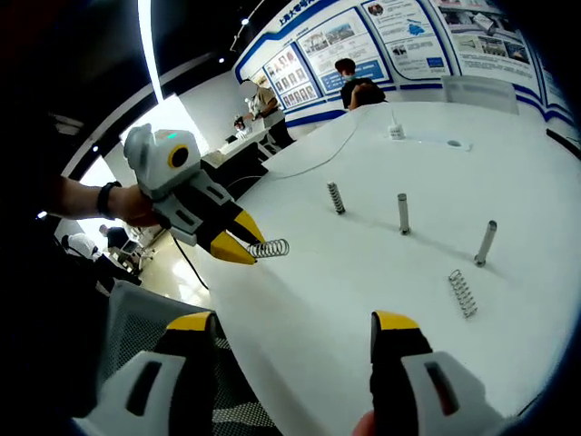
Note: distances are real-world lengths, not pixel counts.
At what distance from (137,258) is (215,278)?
3.795 metres

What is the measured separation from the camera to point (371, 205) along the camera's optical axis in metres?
0.294

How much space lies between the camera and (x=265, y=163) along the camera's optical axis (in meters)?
0.762

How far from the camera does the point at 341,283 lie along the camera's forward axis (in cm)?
21.6

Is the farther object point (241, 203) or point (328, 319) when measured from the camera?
point (241, 203)

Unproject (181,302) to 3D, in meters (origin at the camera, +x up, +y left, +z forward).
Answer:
(-0.120, 0.175, 0.242)

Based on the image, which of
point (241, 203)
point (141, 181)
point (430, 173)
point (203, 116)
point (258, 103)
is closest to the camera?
point (141, 181)

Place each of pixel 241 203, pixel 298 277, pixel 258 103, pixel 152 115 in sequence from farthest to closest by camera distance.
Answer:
pixel 152 115 → pixel 258 103 → pixel 241 203 → pixel 298 277

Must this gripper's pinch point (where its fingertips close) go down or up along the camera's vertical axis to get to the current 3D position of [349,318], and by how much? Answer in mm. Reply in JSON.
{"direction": "down", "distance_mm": 36}

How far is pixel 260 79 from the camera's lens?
3.126 m

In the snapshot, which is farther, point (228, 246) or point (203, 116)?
point (203, 116)

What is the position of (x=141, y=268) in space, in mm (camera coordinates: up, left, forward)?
(-838, 2973, 2774)

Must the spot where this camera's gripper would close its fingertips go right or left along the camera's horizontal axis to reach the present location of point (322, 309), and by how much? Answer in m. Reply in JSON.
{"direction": "right", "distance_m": 0.029}

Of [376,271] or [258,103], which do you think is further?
[258,103]

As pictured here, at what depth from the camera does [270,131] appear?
2277 millimetres

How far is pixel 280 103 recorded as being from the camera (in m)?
3.298

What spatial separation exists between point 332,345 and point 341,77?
283.0 centimetres

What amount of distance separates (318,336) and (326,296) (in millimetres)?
50

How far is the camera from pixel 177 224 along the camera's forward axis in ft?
0.561

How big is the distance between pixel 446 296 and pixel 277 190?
446mm

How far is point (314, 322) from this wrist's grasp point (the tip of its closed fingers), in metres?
0.084

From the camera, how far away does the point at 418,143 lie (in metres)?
0.376

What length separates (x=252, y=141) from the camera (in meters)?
1.964

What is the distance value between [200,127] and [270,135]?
8.605ft

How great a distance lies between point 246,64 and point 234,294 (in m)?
4.684

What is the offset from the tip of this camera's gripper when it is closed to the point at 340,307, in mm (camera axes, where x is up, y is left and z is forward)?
(-29, -48, 68)

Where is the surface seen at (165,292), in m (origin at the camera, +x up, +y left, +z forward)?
(-0.796, 1.532, 1.809)
